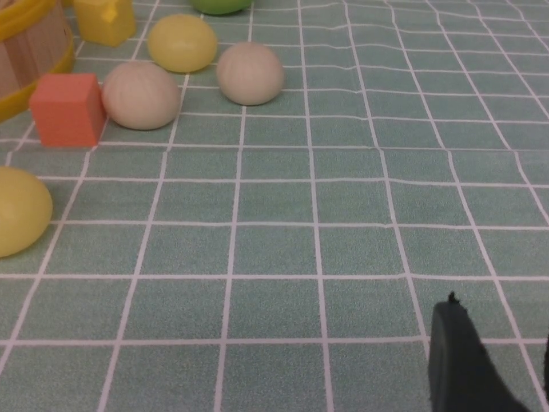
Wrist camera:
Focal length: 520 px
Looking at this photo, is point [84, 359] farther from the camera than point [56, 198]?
No.
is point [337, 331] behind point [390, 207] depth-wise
No.
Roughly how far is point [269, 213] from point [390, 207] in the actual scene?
About 7.5 centimetres.
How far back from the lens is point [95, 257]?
About 28.7 centimetres.
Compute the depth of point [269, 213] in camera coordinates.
About 31.4 centimetres.
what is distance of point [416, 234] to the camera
About 30.2 centimetres.
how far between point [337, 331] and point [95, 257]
About 13.6 centimetres.
